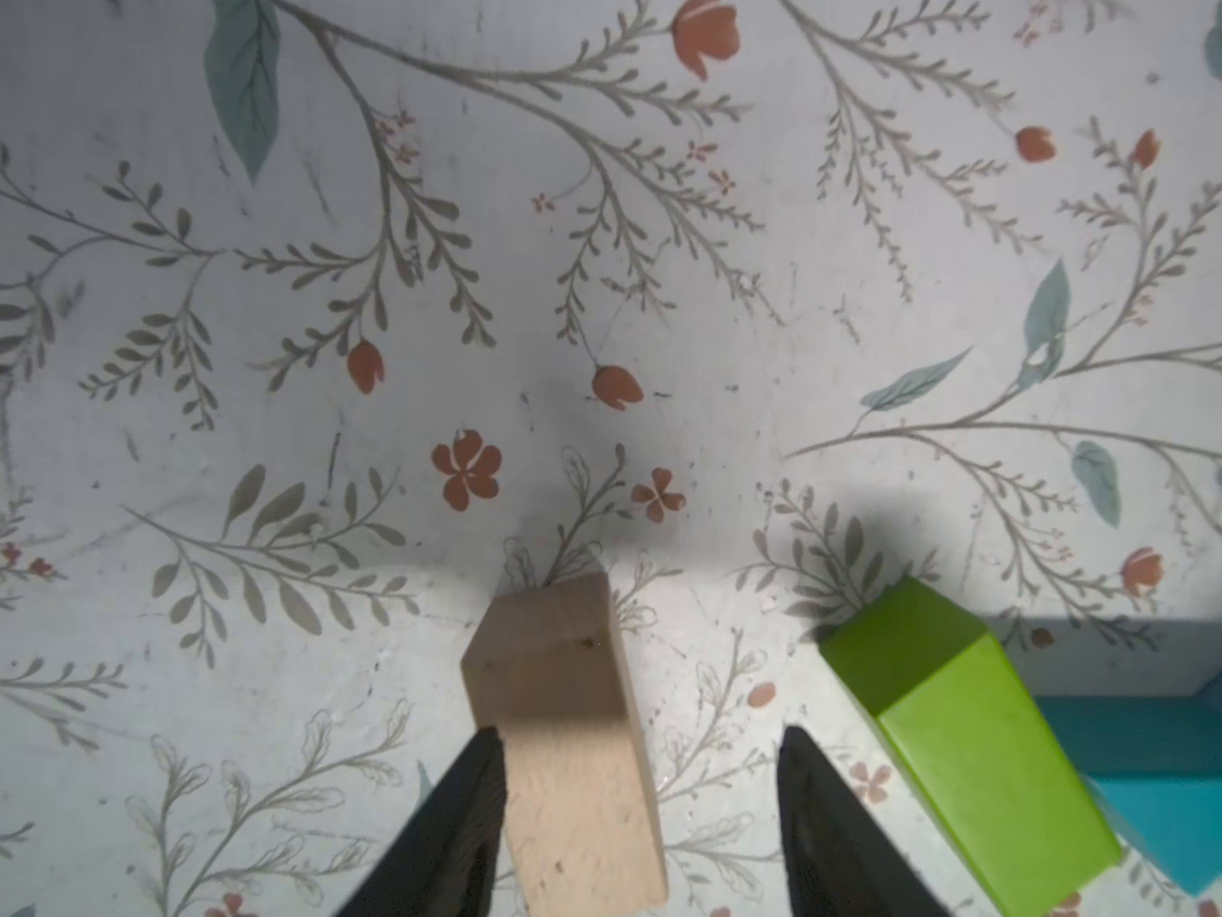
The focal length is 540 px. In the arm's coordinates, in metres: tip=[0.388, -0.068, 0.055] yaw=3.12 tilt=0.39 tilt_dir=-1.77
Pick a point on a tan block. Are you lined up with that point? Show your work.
Tan block: pixel (565, 743)
Going straight down, the gripper lands at: (634, 722)
Error right in the picture ~ -0.013 m
Error up in the picture ~ -0.002 m
Picture right, in the arm's axes = (cos(yaw), sin(yaw)) = (cos(3.12), sin(3.12)) = (-1.000, 0.022)
Picture up, in the arm's axes = (-sin(yaw), cos(yaw)) = (-0.022, -1.000)
Move = error right * picture right + error up * picture up = -0.013 * (-1.000, 0.022) + (-0.002) * (-0.022, -1.000) = (0.013, 0.002) m
New position = tip + move = (0.388, -0.068) + (0.013, 0.002) = (0.401, -0.066) m
Distance to move = sqrt(0.013**2 + 0.002**2) = 0.013 m
Lined up (within 0.02 m)? 0.013 < 0.02, so yes
